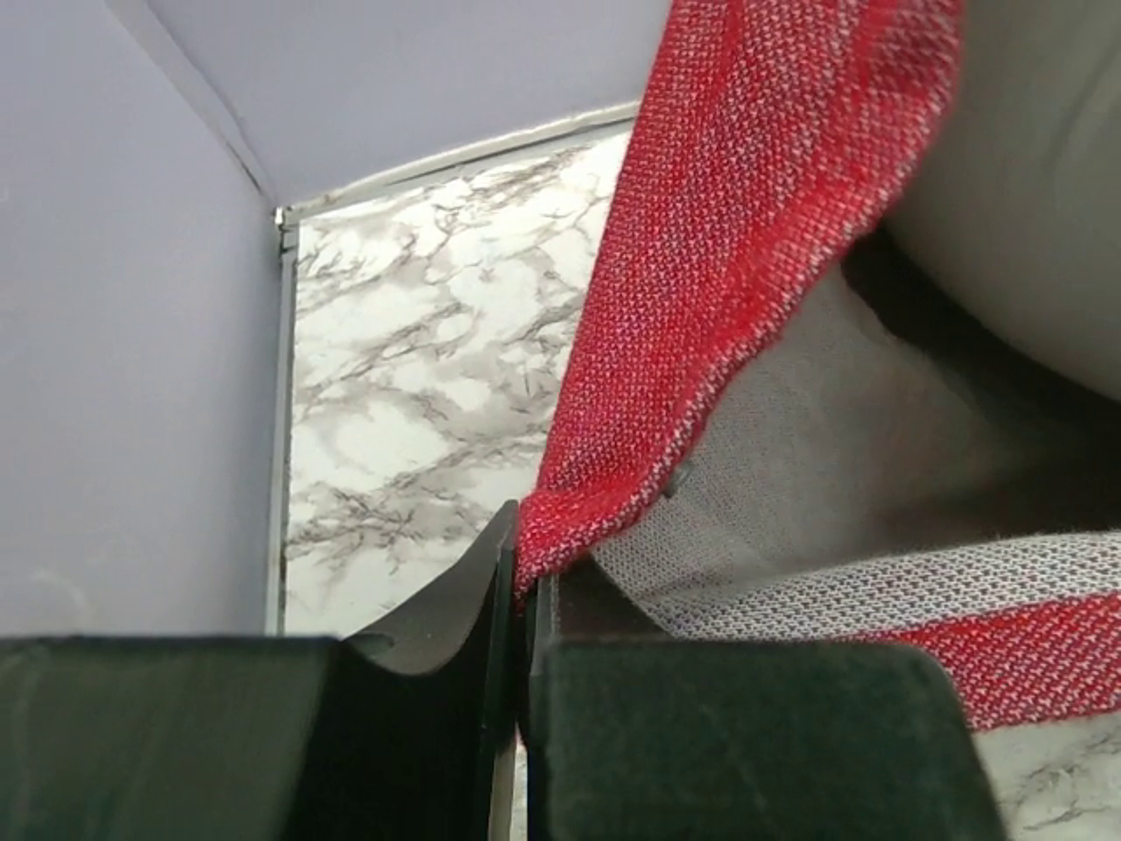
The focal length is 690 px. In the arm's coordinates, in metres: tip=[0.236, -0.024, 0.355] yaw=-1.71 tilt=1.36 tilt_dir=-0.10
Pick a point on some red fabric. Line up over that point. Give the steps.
Red fabric: at (1034, 664)
Going straight down, the gripper lands at: (657, 697)
Gap right in the image ≈ 0.086 m
Gap up in the image ≈ -0.036 m (measured in the arm's xy plane; from this camera angle, the point appears above the landing spot)
Image right, in the arm's axes = (cos(yaw), sin(yaw)) = (cos(-1.71), sin(-1.71)) = (-0.139, -0.990)
Image up, in the arm's axes = (-sin(yaw), cos(yaw)) = (0.990, -0.139)
Move = gap right × image right + gap up × image up = 0.086 × (-0.139, -0.990) + (-0.036) × (0.990, -0.139) = (-0.048, -0.080) m
New position = tip + move = (0.236, -0.024) + (-0.048, -0.080) = (0.188, -0.104) m
Length of the move = √((-0.048)² + (-0.080)²) = 0.093 m
Lined up already (within 0.02 m)? 0.093 ≥ 0.02, so no
